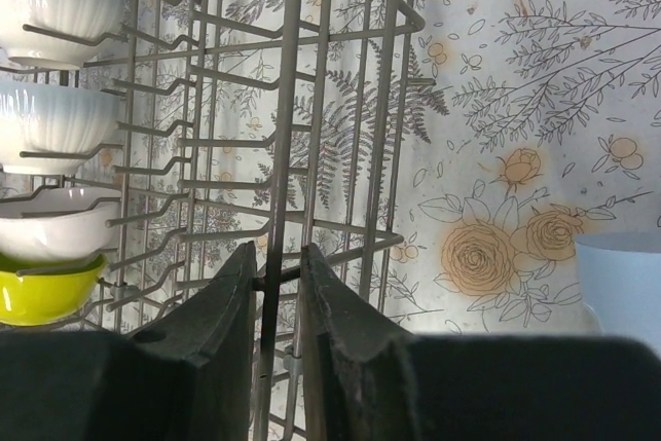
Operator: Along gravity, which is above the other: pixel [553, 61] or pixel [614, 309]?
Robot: pixel [614, 309]
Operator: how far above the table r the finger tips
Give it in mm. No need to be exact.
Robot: 150 mm
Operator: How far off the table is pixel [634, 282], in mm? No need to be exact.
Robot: 60 mm
